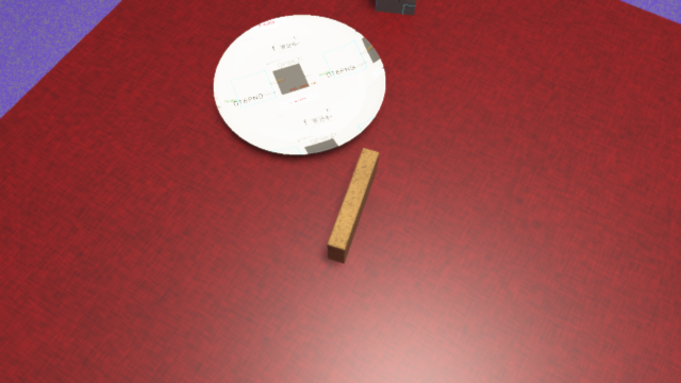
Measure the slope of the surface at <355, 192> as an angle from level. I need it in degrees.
0°

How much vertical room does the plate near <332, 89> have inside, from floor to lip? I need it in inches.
0.4 inches

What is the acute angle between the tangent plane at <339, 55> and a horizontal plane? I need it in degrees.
0°

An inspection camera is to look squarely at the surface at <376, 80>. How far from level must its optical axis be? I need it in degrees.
63°

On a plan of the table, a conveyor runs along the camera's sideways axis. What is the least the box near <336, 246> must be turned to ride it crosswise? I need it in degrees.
19°

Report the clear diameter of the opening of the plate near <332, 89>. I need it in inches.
6.5 inches

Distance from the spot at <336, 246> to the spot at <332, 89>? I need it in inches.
7.0 inches

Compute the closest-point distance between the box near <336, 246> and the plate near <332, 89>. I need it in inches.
1.0 inches

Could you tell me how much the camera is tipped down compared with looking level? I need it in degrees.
64°

